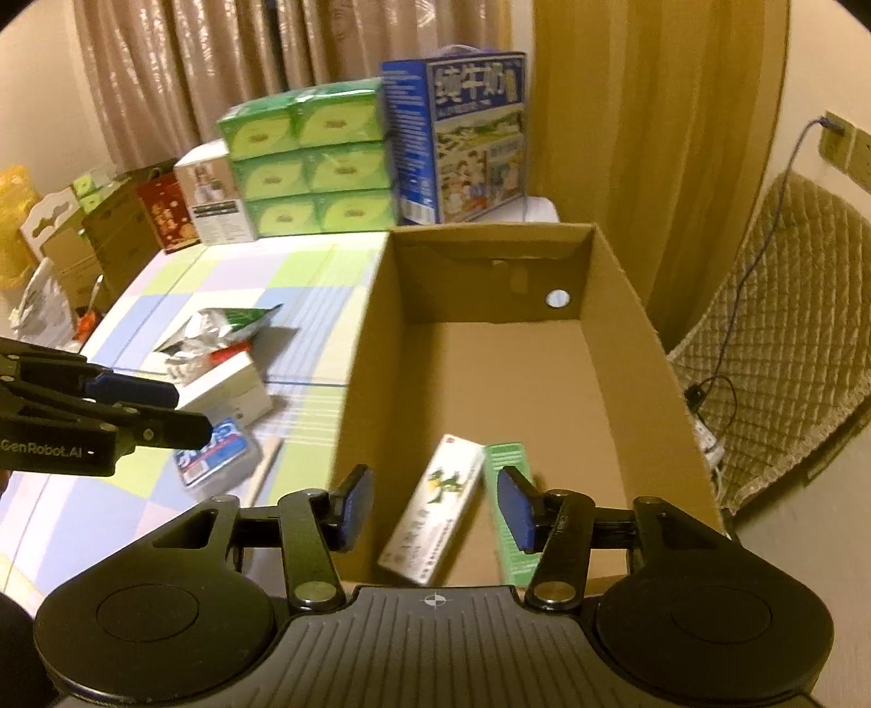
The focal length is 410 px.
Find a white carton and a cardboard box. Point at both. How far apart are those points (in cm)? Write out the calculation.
White carton: pixel (415, 547), depth ≈ 28.6 cm
Cardboard box: pixel (455, 111), depth ≈ 48.8 cm
Gap in the image plane ≈ 50.2 cm
Depth gap = 48.8 - 28.6 = 20.2 cm
Total distance = sqrt(gap in the image plane^2 + depth gap^2) = sqrt(50.2^2 + 20.2^2) = 54.1 cm
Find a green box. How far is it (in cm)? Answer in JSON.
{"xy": [270, 175], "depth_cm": 57.0}
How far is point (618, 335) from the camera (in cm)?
34.1
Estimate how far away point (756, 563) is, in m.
0.052
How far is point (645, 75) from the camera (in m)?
0.480
